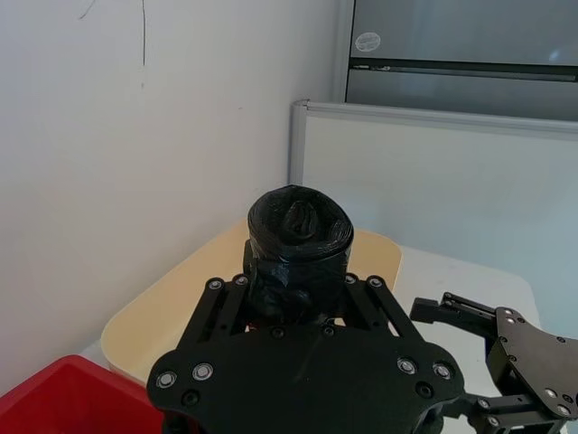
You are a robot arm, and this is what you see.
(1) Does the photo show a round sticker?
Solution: yes
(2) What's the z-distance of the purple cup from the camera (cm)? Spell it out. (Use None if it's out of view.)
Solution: None
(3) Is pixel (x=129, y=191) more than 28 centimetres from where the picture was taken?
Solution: yes
